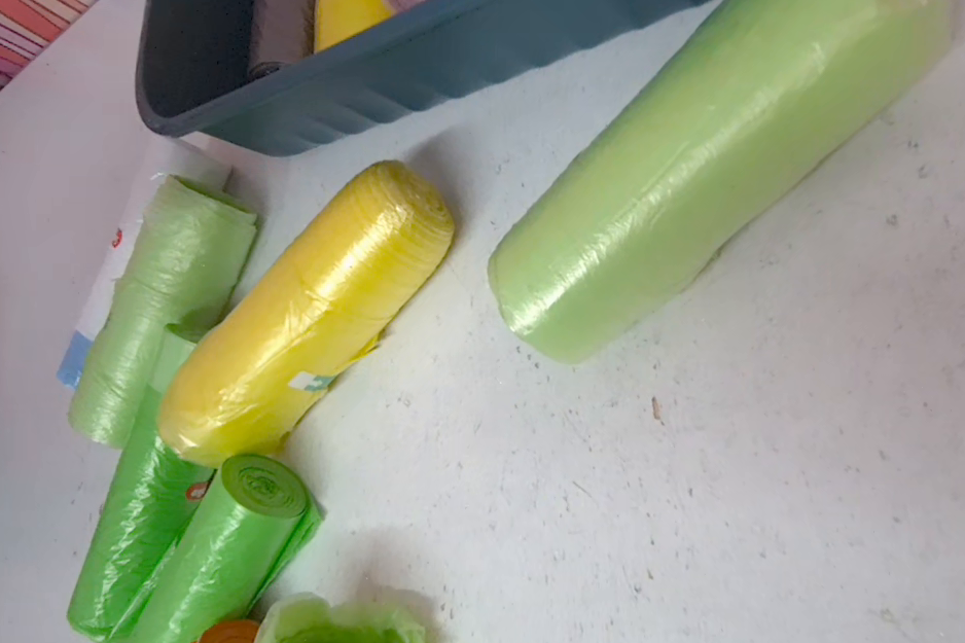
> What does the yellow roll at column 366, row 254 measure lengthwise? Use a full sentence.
The actual length of the yellow roll at column 366, row 254 is close to 16.2 cm.
